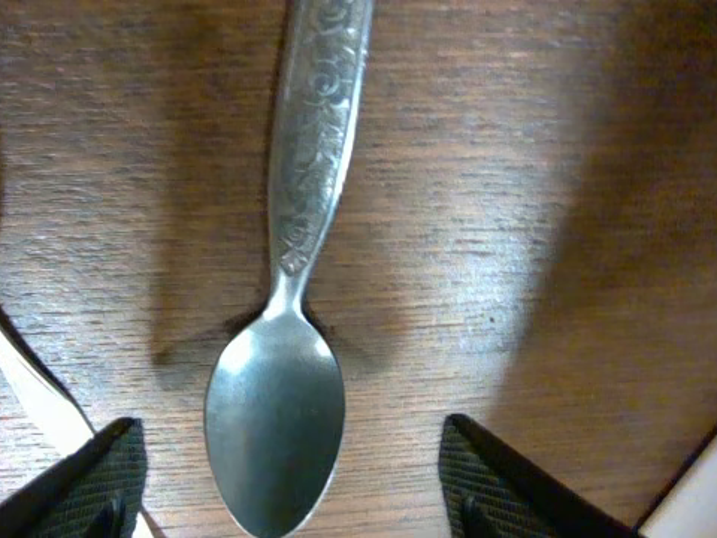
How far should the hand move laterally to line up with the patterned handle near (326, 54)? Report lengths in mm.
right: 5 millimetres
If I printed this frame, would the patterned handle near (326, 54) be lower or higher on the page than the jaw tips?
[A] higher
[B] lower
[A]
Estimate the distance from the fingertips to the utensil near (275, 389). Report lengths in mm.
11 millimetres
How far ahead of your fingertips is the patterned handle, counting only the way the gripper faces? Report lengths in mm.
6 millimetres
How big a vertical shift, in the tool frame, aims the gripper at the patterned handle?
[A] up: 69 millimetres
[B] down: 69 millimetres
[A]
